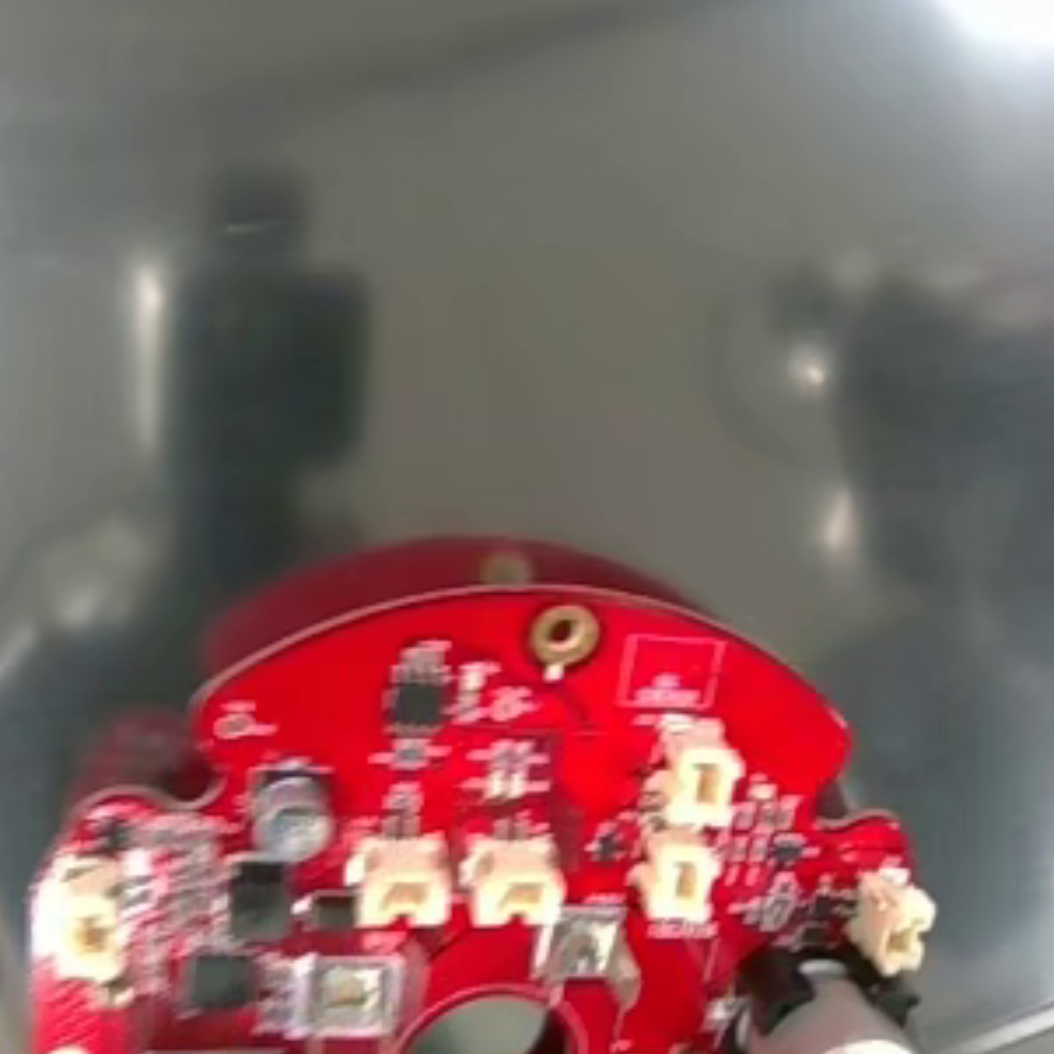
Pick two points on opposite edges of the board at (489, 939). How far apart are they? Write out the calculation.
True span ≈ 8.9 cm
Opposite edges: (38, 875), (915, 1001)
Span in pixels = √((915 - 38)² + (1001 - 875)²) = 886 px
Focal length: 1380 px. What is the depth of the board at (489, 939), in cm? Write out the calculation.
Distance = focal length × true span / span in pixels = 1380 × 8.9 / 886 = 13.9 cm
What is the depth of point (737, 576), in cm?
15.0
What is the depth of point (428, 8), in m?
0.13
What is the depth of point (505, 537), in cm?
14.3
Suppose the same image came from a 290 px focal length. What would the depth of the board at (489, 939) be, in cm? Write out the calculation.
Distance = focal length × true span / span in pixels = 290 × 8.9 / 886 = 2.9 cm
